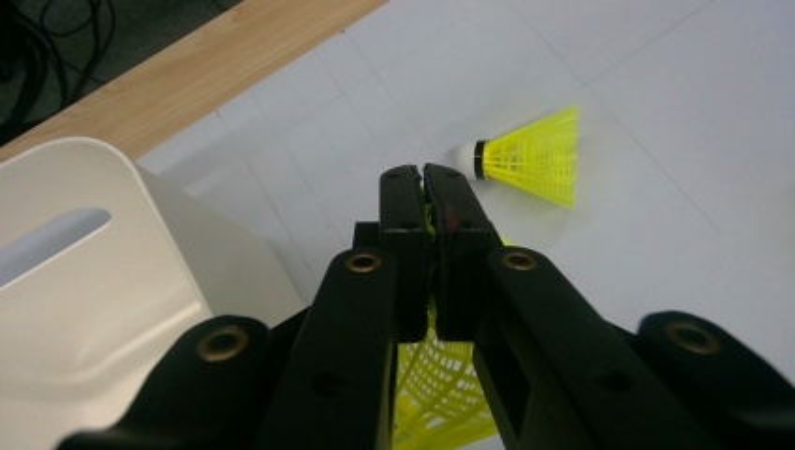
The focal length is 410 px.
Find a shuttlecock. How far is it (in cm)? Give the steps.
Location: (527, 158)
Opposite edges: (456, 157), (576, 157)
Size in pixels = 576 - 456 = 120 px
Physical size ~ 7.5 cm
Distance = focal length * physical size / size in pixels = 410 * 7.5 / 120 = 25.6 cm
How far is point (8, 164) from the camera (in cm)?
15.4
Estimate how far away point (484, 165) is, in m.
0.266
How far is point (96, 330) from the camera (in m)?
0.275
